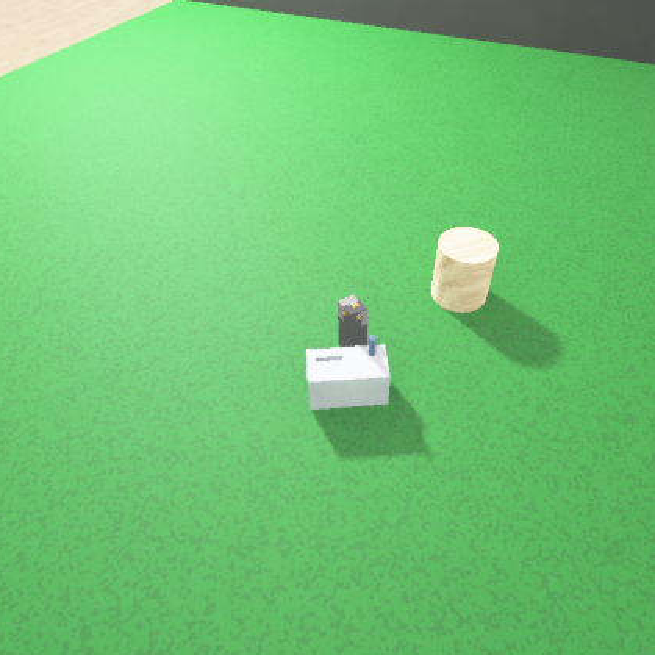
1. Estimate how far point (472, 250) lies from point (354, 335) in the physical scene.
138 mm
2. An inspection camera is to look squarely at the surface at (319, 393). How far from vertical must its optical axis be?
90°
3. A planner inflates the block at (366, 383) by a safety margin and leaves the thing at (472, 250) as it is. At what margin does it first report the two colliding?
103 mm
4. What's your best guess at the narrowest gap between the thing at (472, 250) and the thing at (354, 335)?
98 mm
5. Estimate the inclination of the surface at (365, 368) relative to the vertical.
90°
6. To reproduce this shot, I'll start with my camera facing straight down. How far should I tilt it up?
45°
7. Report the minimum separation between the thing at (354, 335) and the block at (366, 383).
11 mm
